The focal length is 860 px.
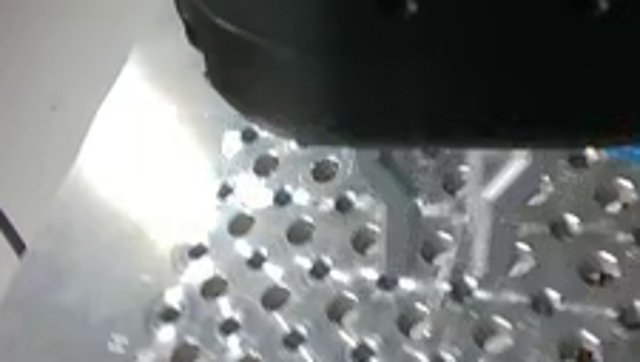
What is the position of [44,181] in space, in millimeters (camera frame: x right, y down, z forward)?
(-439, 1, 1417)

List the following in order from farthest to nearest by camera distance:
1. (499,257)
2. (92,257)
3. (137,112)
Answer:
(137,112), (92,257), (499,257)

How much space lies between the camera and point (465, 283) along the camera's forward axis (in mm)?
208

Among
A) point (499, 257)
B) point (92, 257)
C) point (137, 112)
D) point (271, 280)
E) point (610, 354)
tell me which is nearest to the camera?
point (610, 354)

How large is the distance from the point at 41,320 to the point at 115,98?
0.079m

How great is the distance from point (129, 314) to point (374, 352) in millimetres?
75

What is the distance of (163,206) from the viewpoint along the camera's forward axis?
0.857 feet

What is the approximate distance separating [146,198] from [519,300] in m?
0.121

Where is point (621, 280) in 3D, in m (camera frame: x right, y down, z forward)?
(0.068, 0.023, 0.192)

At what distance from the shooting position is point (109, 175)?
0.278 m

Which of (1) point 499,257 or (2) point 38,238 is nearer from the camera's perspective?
(1) point 499,257

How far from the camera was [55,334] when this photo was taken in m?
0.253

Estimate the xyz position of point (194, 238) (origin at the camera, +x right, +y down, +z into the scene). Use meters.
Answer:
(-0.036, 0.016, 0.250)

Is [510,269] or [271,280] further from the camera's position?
[271,280]

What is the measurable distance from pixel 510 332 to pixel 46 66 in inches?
58.71

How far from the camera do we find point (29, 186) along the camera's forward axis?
1.422m

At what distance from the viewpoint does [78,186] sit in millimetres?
280

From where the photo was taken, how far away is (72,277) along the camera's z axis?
0.261m

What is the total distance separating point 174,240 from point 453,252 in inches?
3.32

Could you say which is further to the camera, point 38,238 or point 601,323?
point 38,238

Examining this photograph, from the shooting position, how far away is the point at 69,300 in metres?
0.257

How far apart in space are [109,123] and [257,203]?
71mm

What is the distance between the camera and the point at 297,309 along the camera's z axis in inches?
8.83
